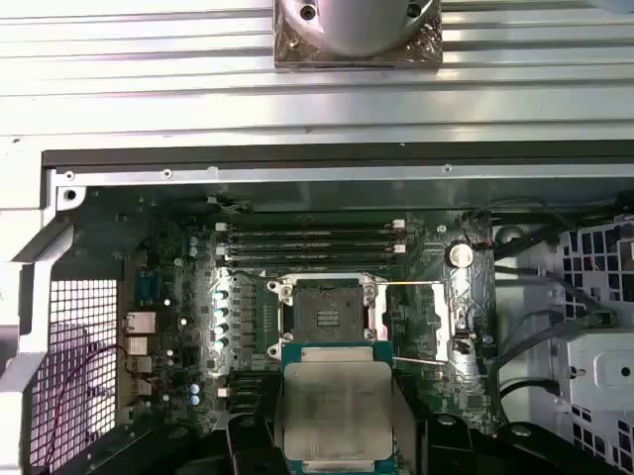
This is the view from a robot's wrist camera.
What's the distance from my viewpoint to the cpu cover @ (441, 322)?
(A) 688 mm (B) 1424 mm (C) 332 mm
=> (C) 332 mm
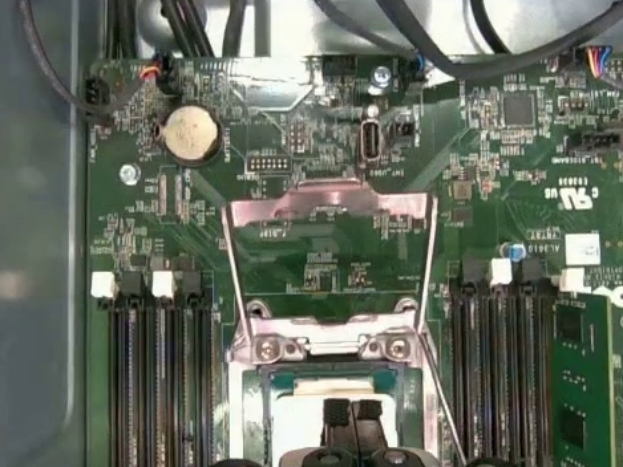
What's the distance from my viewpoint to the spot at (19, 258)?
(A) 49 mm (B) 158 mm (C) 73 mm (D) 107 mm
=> (B) 158 mm
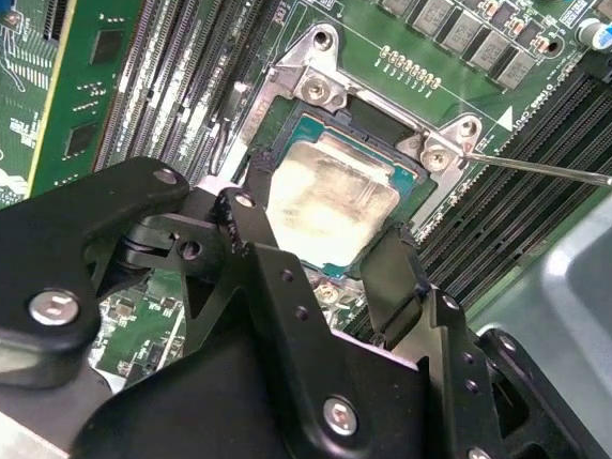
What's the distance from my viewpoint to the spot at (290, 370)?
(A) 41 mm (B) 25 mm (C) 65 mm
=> (C) 65 mm
